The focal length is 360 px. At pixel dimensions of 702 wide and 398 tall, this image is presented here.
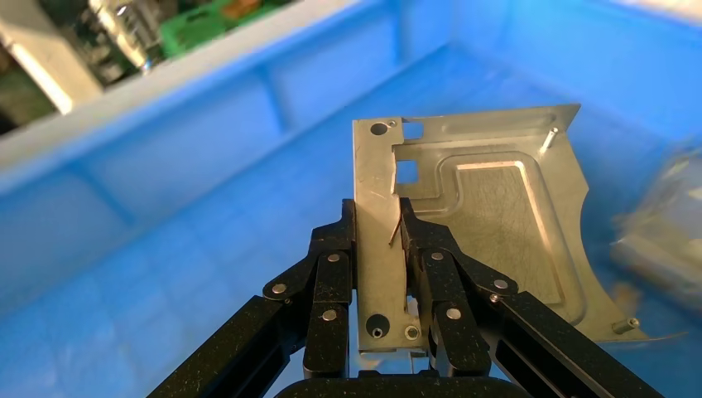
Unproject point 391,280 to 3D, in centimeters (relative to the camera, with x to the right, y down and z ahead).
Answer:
(1.6, 3.1, 14.6)

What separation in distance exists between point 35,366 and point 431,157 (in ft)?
0.875

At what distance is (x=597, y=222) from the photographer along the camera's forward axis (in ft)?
0.762

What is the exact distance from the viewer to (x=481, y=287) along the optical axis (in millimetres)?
106

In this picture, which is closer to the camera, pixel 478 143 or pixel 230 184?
pixel 478 143

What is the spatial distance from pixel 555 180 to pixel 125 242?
11.45 inches

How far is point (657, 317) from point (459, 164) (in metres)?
0.133

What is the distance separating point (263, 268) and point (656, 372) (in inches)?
8.69

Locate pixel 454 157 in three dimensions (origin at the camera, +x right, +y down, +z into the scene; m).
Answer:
(0.056, -0.025, 0.197)

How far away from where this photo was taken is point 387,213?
0.161 metres

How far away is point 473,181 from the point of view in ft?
0.626

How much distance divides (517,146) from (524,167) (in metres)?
0.013

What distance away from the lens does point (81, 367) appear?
8.35 inches

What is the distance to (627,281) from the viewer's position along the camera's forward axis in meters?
0.206

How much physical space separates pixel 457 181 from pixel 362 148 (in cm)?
5.4

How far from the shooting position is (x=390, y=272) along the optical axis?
0.484 feet

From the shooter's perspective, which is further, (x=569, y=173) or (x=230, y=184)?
(x=230, y=184)

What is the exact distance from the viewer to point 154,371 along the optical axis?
8.08 inches

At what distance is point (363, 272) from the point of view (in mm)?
148

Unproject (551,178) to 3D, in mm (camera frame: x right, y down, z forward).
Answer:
(105, -13, 188)
